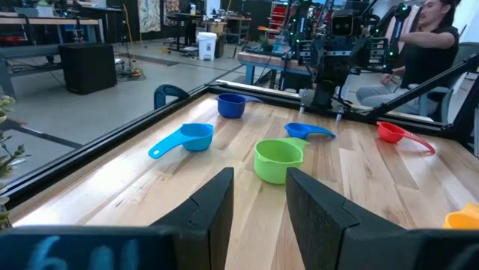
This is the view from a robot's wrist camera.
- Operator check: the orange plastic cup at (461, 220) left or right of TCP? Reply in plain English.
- Right for the orange plastic cup at (461, 220).
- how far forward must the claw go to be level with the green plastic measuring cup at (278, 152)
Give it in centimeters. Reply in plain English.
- 30.5 cm forward.
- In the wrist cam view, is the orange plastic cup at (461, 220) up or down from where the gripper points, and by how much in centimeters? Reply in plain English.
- Roughly 15.0 cm down.
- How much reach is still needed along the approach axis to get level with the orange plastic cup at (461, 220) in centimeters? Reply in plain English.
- The orange plastic cup at (461, 220) is 15.8 cm ahead.
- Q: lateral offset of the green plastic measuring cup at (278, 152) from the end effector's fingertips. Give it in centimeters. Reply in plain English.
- Approximately 5.7 cm to the right.
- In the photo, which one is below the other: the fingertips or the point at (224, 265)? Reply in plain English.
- The point at (224, 265) appears below the fingertips in the photo.
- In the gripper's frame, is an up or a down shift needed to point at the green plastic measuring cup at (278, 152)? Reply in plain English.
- In the tool frame, the vertical direction toward the green plastic measuring cup at (278, 152) is down.
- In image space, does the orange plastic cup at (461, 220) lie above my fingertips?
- No.
